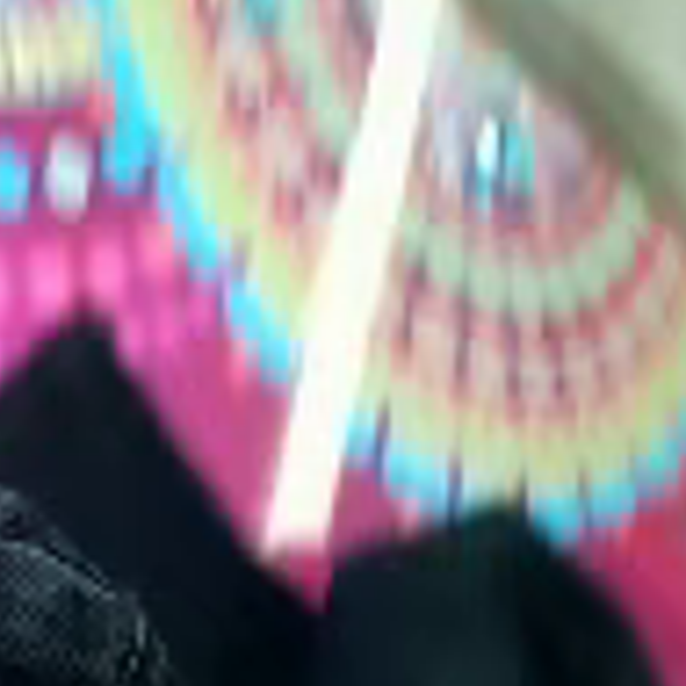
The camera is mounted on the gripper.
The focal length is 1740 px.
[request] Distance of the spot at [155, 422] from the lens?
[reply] approximately 69.3 centimeters
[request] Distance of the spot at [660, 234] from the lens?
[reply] approximately 102.0 centimeters
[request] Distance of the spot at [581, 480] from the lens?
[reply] approximately 91.1 centimeters
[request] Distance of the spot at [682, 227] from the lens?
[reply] approximately 104.0 centimeters
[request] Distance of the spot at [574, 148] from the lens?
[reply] approximately 97.1 centimeters
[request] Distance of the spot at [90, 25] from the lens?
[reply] approximately 71.2 centimeters
